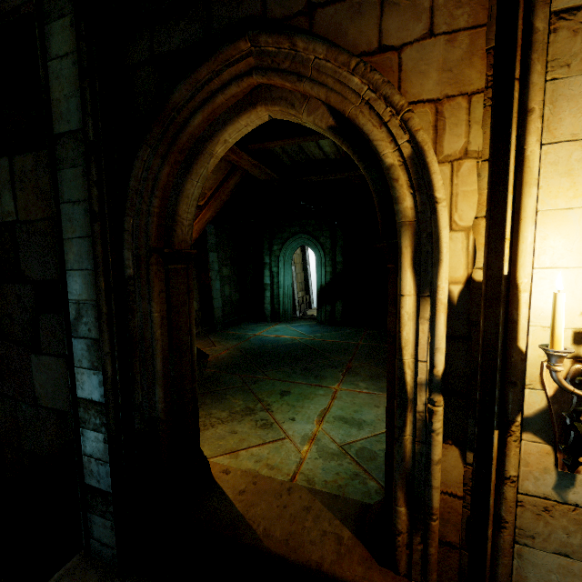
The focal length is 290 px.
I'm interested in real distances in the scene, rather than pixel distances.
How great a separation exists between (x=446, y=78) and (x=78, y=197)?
3137mm

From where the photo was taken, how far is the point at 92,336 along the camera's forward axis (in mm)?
2863

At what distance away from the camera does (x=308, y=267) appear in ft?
78.6

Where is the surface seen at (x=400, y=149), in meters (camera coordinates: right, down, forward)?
(0.72, -0.93, 1.92)

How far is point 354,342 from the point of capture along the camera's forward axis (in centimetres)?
1088

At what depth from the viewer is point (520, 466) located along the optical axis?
5.58ft

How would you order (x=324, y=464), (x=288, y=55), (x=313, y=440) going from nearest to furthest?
(x=288, y=55) → (x=324, y=464) → (x=313, y=440)

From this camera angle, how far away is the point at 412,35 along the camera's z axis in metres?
1.84

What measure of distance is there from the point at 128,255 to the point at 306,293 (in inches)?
837

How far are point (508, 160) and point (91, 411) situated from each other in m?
4.04

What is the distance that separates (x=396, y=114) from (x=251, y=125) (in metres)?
1.31

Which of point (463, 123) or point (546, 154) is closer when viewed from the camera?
point (546, 154)

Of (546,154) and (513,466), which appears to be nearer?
(546,154)

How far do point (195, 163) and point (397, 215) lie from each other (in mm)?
1879

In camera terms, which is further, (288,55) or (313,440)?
(313,440)

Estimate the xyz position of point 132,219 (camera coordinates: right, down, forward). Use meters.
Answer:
(-1.49, -0.67, 2.73)

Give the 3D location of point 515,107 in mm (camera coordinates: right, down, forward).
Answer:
(1229, -1005, 1596)

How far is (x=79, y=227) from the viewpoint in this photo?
278 centimetres

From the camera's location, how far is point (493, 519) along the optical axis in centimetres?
184

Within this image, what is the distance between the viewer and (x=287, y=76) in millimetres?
2129

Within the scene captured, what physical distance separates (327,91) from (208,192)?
11.5ft

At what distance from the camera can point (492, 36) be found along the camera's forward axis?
169 cm

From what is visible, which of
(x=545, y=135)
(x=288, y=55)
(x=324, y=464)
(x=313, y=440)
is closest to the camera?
(x=545, y=135)
